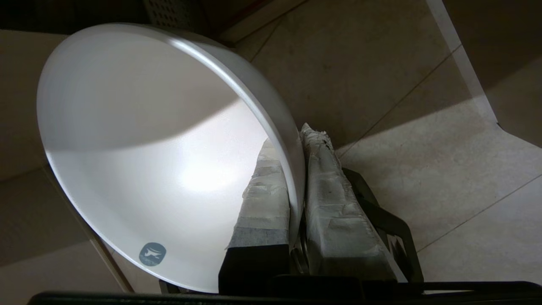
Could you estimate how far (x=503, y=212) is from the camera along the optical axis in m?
0.662

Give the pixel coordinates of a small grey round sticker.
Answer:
[153, 254]

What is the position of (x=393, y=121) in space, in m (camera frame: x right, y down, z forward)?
(0.291, -0.077, 0.658)

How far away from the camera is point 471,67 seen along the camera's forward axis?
0.574m

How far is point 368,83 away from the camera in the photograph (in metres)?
0.644

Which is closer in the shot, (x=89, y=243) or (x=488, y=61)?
(x=488, y=61)

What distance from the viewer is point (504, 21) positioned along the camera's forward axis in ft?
1.214

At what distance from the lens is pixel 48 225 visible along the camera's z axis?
963mm

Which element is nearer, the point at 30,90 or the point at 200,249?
the point at 200,249

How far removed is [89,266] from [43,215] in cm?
25.3

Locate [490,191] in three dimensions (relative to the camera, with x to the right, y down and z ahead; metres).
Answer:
(0.525, 0.090, 0.653)

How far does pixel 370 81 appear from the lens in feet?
2.105

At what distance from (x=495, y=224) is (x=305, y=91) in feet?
1.911

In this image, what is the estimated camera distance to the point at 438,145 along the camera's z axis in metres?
0.648

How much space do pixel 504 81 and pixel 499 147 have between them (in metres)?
0.238

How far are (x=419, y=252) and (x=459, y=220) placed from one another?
13.9 cm

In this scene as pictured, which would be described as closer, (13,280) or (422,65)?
(422,65)

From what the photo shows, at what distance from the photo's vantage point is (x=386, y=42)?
60.6cm
